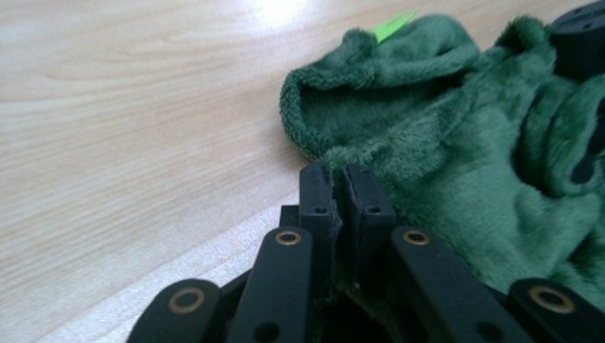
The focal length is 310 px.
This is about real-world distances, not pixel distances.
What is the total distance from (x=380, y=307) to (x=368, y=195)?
2.9 cm

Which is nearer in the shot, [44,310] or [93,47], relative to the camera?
[44,310]

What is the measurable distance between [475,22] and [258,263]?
0.221 m

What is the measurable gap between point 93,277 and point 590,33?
214 mm

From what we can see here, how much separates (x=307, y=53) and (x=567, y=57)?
0.390 ft

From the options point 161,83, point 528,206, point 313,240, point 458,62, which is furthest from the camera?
point 161,83

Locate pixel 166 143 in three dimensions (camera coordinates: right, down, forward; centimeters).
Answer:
(-5.9, -1.2, 13.4)

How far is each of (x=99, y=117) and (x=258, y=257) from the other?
113 millimetres

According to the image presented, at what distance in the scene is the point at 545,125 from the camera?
0.123 metres

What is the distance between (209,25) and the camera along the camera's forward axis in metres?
0.166

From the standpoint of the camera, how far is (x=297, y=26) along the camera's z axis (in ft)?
0.577

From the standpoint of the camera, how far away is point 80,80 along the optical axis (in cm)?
14.0

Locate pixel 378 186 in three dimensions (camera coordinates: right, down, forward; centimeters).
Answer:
(2.1, 0.4, 8.7)

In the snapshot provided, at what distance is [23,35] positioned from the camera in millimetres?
145

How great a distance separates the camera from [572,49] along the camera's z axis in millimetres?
132

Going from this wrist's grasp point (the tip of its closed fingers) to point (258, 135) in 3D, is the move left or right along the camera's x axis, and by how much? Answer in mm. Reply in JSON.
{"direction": "left", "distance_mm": 30}

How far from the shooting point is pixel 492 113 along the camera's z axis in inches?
4.40

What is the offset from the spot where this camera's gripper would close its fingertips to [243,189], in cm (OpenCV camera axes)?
(-3.5, 0.0, 1.7)

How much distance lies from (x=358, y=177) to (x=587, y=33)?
122mm

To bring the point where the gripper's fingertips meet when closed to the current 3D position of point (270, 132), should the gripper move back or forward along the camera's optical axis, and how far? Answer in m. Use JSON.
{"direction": "forward", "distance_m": 0.030}

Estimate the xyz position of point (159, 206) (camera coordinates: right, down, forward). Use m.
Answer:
(-0.057, 0.014, 0.122)

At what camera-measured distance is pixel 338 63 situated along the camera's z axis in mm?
113

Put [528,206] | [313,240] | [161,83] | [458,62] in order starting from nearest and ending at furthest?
[313,240] → [528,206] → [458,62] → [161,83]

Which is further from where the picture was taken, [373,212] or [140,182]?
[140,182]

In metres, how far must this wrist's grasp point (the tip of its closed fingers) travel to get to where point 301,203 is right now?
0.034

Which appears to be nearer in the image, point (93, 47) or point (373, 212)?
point (373, 212)

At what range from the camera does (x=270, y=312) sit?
5.1 centimetres
